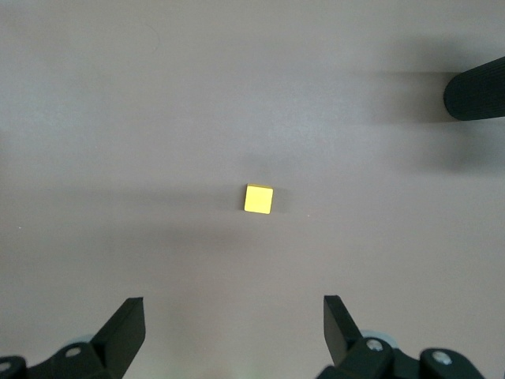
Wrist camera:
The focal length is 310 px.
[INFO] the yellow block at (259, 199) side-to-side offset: 2.4 centimeters to the right
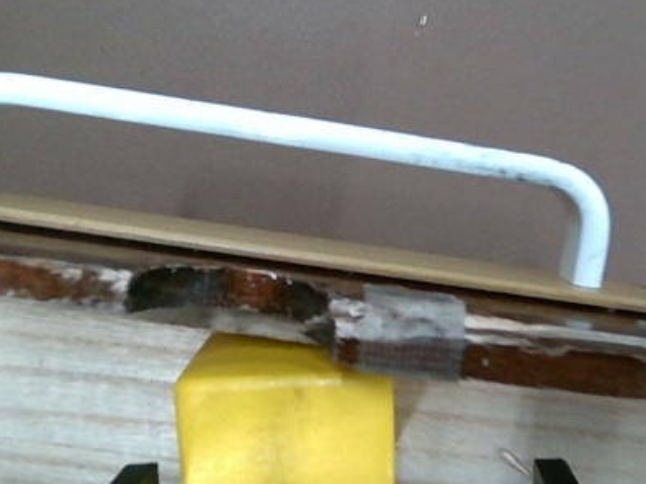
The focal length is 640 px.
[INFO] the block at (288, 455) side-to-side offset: 1.1 centimeters to the left
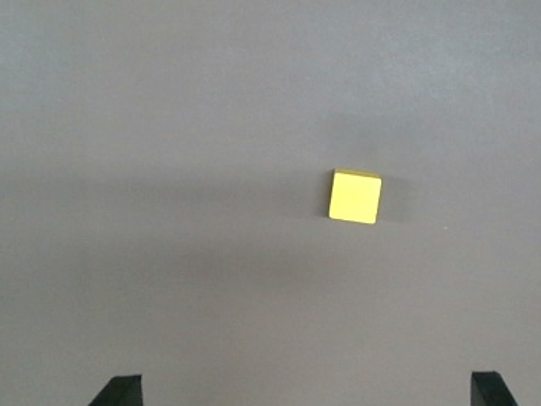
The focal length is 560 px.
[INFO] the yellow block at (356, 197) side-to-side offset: 2.7 centimeters to the right
